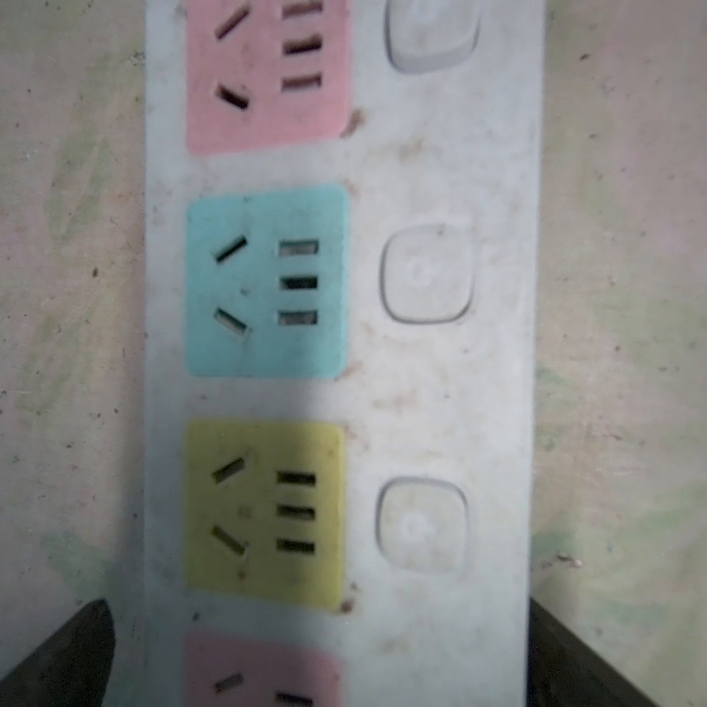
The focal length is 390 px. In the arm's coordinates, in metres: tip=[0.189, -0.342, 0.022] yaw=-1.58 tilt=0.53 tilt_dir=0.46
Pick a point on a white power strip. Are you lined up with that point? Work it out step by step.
White power strip: at (337, 538)
Going straight down, the gripper lands at: (300, 616)
Offset right in the picture ≈ 0.012 m
Offset up in the picture ≈ 0.024 m
Picture right, in the arm's axes = (cos(yaw), sin(yaw)) = (cos(-1.58), sin(-1.58)) = (-0.009, -1.000)
Picture up, in the arm's axes = (-sin(yaw), cos(yaw)) = (1.000, -0.009)
Move = offset right × picture right + offset up × picture up = 0.012 × (-0.009, -1.000) + 0.024 × (1.000, -0.009) = (0.024, -0.012) m
Target = tip + move = (0.189, -0.342) + (0.024, -0.012) = (0.213, -0.354) m
Length of the move = √(0.024² + (-0.012)²) = 0.027 m
Lined up (within 0.02 m)? 0.027 ≥ 0.02, so no
